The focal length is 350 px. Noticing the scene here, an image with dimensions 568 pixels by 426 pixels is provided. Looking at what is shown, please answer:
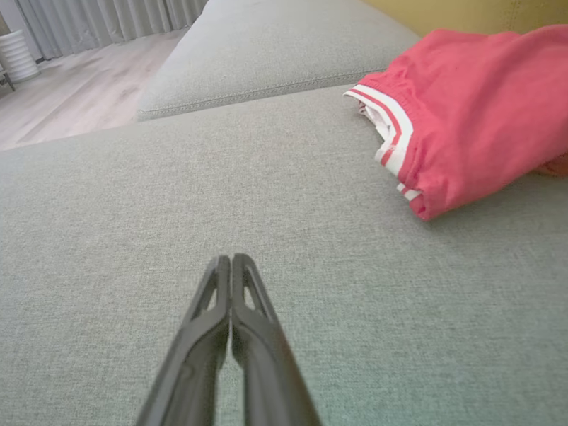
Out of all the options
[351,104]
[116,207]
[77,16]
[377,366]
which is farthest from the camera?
[77,16]

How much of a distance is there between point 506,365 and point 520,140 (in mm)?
119

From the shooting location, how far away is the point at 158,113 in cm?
60.0

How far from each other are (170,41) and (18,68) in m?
1.311

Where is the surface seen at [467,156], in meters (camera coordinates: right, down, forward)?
(0.098, -0.030, 0.207)

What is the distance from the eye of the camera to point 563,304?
0.176 meters

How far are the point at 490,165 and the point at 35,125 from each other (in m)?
2.160

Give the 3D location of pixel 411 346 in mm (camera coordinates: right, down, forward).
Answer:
(58, 61, 165)

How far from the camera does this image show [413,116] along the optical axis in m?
0.261

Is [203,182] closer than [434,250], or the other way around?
[434,250]

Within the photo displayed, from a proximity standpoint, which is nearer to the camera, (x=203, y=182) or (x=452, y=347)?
(x=452, y=347)

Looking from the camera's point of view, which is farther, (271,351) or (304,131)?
(304,131)

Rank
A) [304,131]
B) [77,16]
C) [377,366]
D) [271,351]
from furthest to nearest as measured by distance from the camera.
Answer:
[77,16] > [304,131] > [377,366] > [271,351]

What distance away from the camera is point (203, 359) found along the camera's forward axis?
67mm

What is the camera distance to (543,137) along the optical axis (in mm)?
206

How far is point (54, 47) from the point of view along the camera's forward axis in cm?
336.5

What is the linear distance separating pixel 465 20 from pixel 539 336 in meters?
0.581

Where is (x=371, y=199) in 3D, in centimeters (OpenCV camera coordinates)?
(5.6, -0.8, 24.0)

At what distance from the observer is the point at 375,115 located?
307mm

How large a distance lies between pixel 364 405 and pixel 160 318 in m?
0.109

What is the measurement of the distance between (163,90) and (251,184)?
0.462 metres

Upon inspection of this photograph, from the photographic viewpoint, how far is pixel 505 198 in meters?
0.232

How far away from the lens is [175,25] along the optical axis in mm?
3381
